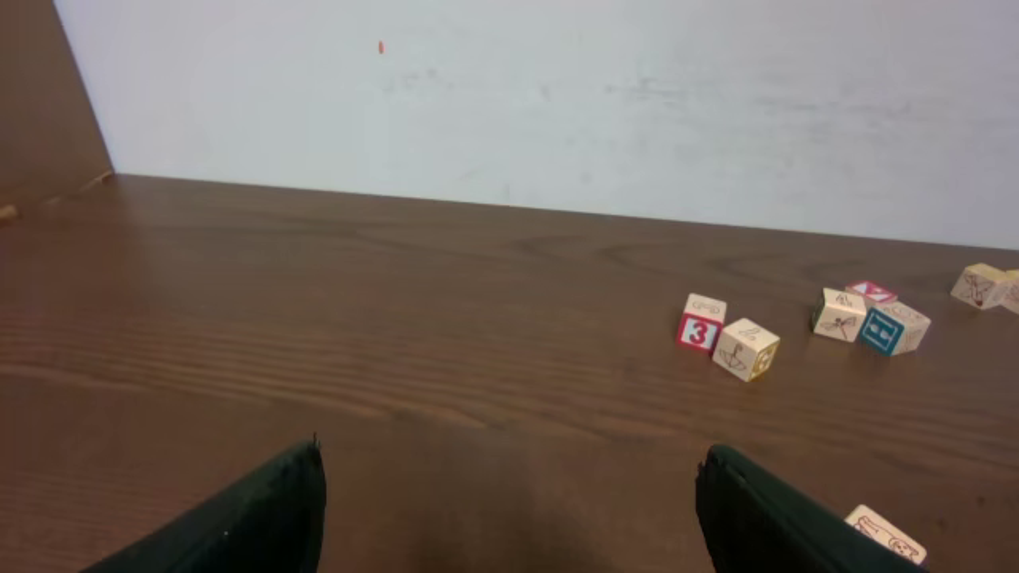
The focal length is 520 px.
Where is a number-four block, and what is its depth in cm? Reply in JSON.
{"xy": [702, 320], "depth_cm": 38.5}
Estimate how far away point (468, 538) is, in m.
0.26
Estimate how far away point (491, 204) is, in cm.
60.5
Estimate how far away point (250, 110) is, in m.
0.57
